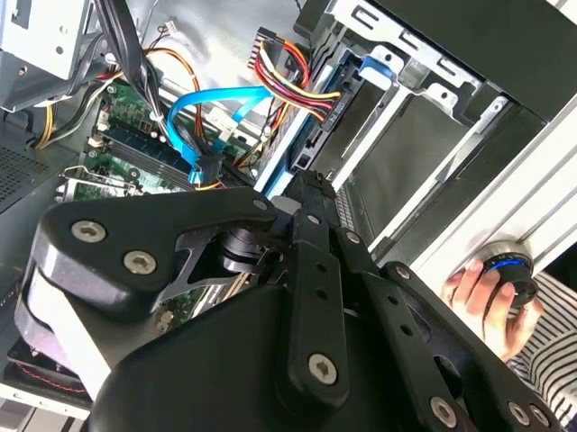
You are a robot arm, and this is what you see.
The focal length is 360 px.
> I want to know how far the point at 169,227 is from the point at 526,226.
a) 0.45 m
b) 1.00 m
a)
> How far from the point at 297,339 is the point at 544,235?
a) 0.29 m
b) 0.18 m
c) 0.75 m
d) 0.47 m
d)
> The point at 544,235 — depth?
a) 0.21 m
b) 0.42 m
b)
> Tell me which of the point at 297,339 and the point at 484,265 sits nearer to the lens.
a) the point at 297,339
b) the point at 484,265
a)
